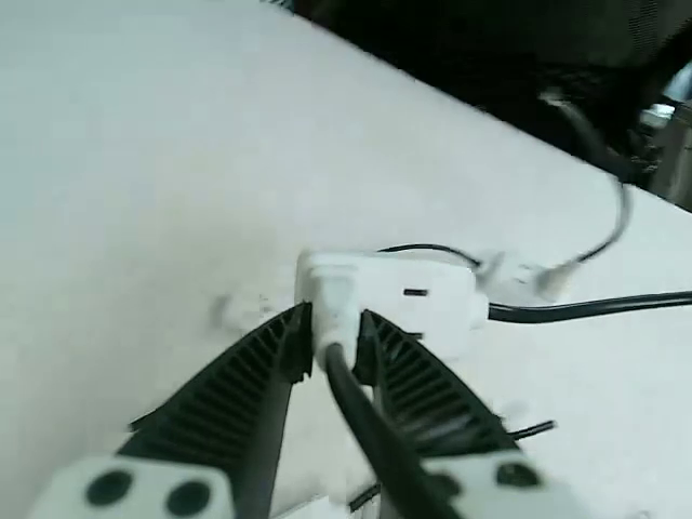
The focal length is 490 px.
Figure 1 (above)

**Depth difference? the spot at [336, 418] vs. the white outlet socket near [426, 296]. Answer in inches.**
4.8 inches.

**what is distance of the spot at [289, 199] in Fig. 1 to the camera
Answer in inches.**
14.1 inches.

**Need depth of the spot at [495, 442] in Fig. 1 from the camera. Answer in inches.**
3.3 inches.

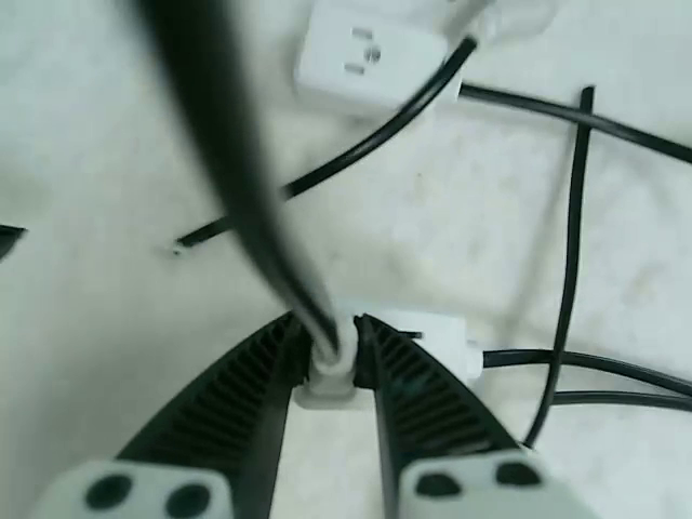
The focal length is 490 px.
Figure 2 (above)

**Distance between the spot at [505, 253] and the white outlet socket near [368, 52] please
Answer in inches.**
3.2 inches.

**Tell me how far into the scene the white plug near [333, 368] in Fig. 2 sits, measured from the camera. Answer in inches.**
4.9 inches.

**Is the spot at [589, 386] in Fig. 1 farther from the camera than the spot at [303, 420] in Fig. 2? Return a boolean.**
True

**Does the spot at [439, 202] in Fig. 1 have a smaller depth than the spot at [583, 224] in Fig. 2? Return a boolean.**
False

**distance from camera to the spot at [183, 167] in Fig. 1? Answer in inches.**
14.2 inches.

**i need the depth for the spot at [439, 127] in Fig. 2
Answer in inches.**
6.9 inches.

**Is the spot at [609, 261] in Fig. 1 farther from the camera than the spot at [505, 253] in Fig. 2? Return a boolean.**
True

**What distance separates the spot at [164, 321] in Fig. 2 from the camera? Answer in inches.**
6.5 inches.

